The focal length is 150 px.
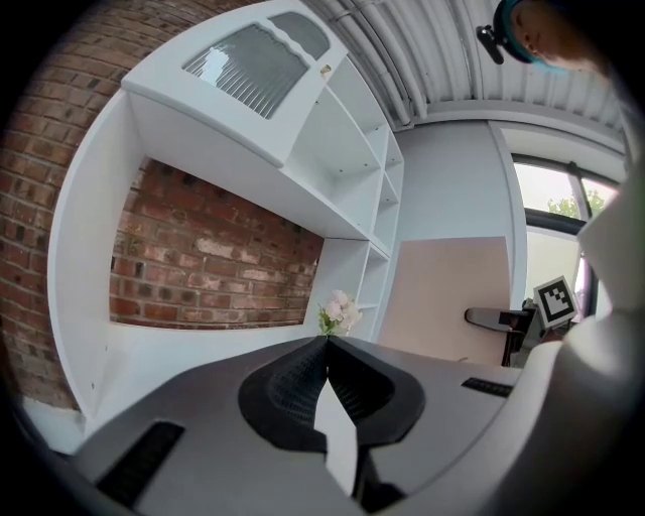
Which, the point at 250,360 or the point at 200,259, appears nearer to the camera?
the point at 250,360

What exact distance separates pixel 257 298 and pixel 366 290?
53.0 cm

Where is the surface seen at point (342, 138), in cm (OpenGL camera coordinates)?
(6.1, 43.5, -46.1)

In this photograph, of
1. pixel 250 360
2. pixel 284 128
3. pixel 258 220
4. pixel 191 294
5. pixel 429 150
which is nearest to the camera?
pixel 250 360

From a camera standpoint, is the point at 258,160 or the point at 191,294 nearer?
the point at 258,160

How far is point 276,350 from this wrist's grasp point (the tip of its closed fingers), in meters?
0.047

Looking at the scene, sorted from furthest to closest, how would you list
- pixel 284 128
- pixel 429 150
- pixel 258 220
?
pixel 429 150 → pixel 258 220 → pixel 284 128

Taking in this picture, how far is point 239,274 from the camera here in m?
0.509

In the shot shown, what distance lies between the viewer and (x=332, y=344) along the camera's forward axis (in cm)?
9.6

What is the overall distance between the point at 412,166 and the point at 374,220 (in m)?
0.958

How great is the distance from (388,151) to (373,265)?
2.220 feet

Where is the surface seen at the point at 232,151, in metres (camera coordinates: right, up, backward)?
(-0.158, 0.184, -0.204)

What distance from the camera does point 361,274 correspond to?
549mm

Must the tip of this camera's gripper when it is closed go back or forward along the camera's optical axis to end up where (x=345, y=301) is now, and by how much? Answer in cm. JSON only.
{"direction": "forward", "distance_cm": 35.4}

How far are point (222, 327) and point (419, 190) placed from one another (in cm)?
142.7

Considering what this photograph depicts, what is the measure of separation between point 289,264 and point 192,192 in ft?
1.510

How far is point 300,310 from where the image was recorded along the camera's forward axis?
0.771 metres

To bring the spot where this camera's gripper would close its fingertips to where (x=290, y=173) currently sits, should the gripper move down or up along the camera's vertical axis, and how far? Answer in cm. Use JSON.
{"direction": "up", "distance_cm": 21.7}

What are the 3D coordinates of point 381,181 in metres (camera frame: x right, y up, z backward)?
(0.233, 0.323, -0.572)

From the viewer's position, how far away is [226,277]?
0.473 metres

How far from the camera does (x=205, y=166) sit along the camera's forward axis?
0.259 meters

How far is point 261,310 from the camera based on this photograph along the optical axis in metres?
0.595

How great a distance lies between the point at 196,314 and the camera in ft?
1.315

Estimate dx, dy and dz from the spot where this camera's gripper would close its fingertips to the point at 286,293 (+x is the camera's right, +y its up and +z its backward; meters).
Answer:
(-0.186, -0.105, -0.575)

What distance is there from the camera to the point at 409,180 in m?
1.044

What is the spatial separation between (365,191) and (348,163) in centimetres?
15.2

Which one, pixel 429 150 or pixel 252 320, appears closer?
pixel 252 320
